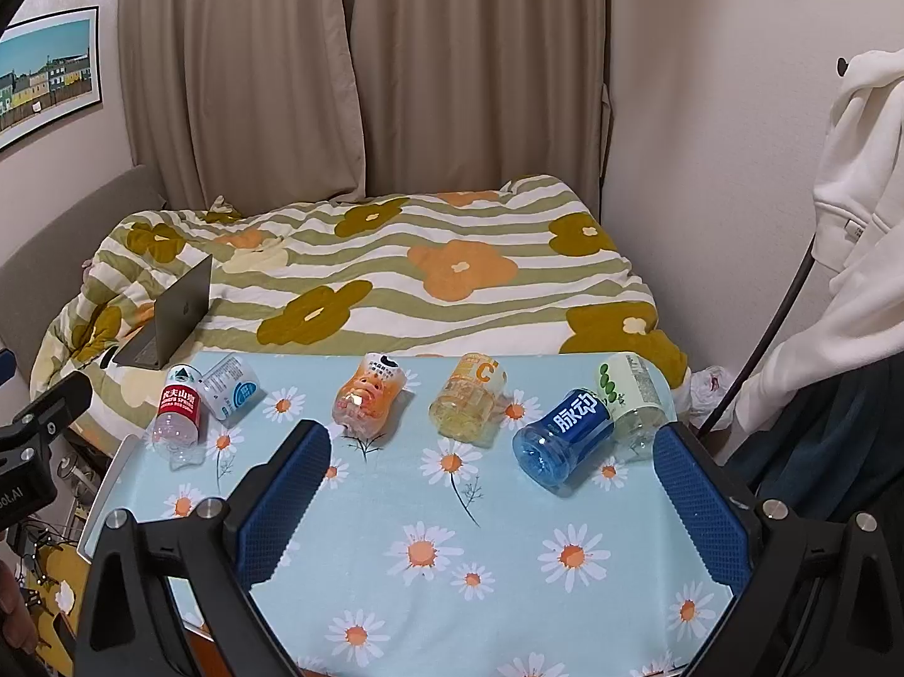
Across the image, toward the open laptop, which way does the blue cup need to go? Left or right?
left

To get to the open laptop, does the blue cup need to travel up or down in the frame?
up

Which way does the blue cup need to move relative to the camera to reach the open laptop, farther or closer?
farther

